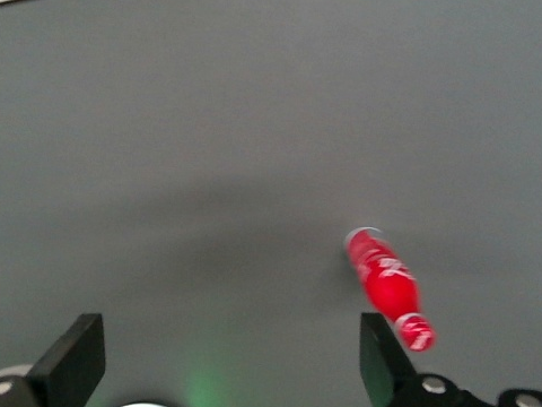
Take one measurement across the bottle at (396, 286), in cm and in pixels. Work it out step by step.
Actual span ≈ 5.0 cm
Edges: (371, 303), (412, 276)
Apparent span = sqrt((412 - 371)^2 + (303 - 276)^2) = 49 px
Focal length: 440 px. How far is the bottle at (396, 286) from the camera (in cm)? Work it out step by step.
Distance = focal length * actual span / apparent span = 440 * 5.0 / 49 = 44.9 cm
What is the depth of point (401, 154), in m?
0.526
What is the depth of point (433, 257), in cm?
57.0
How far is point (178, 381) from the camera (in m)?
0.606
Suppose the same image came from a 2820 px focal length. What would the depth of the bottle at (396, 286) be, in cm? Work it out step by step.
Distance = focal length * actual span / apparent span = 2820 * 5.0 / 49 = 287.8 cm
